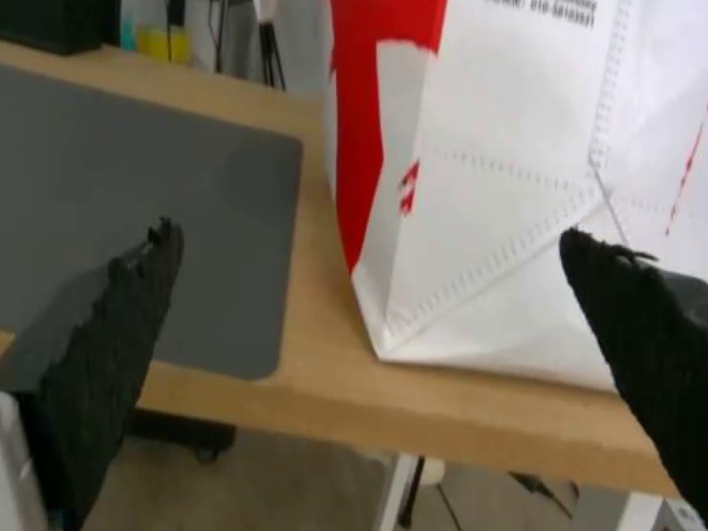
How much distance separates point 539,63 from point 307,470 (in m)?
1.184

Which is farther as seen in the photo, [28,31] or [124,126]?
[28,31]

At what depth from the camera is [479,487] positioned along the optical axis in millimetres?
1396

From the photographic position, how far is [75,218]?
0.317 m

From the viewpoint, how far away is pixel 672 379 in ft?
0.289

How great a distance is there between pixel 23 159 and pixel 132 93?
228 millimetres

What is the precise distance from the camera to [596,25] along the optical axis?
0.736 feet

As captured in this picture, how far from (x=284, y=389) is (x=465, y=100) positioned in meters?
0.145

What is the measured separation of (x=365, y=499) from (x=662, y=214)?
1.132m

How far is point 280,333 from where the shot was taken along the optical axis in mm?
275

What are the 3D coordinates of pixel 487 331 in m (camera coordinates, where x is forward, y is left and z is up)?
(0.266, -0.075, -0.028)

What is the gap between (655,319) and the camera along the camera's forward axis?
0.298ft

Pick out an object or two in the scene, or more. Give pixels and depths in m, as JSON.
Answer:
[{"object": "takeout bag", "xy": [498, 135], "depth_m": 0.235}]

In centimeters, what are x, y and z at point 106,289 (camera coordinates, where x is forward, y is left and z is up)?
(8.7, 4.8, -0.3)

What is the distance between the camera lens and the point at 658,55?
0.753ft

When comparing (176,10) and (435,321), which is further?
(176,10)

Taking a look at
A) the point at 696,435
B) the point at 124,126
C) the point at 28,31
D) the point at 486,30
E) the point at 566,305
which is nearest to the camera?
the point at 696,435

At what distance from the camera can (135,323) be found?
0.314 feet
